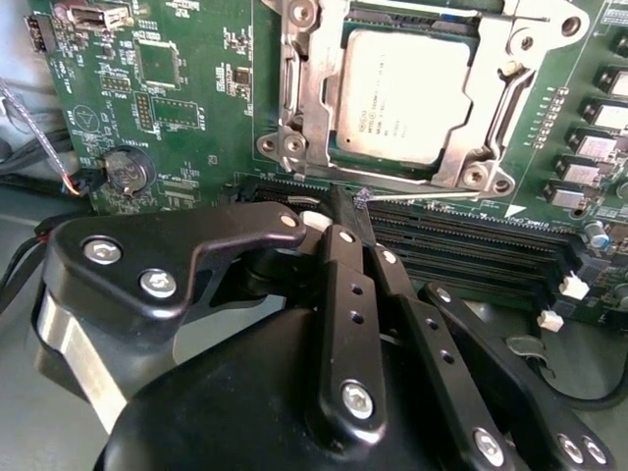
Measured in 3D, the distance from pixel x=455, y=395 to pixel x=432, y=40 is 0.103m.
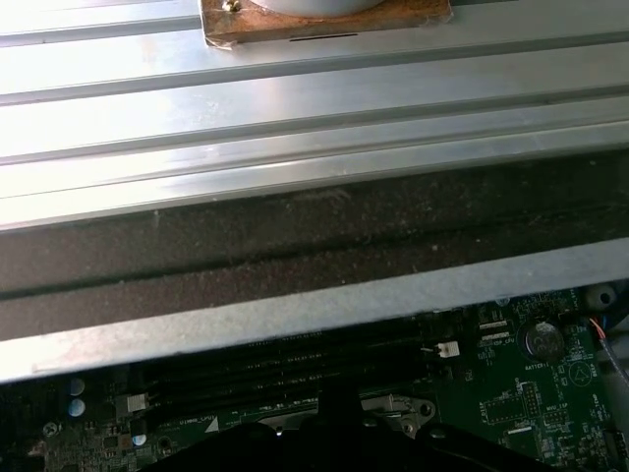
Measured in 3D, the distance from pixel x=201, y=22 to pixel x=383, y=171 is 0.145m.
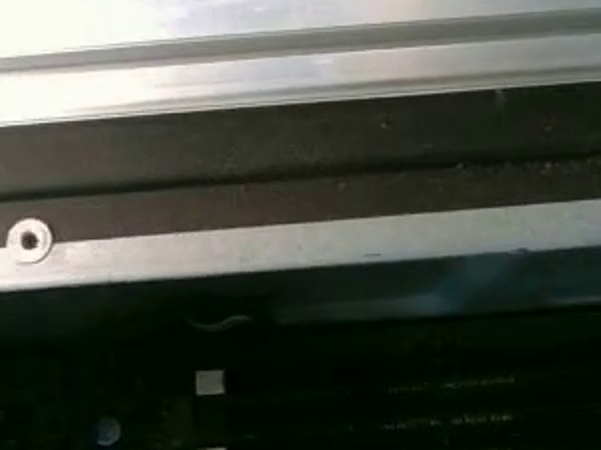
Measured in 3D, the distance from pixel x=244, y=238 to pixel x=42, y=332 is 0.148m.
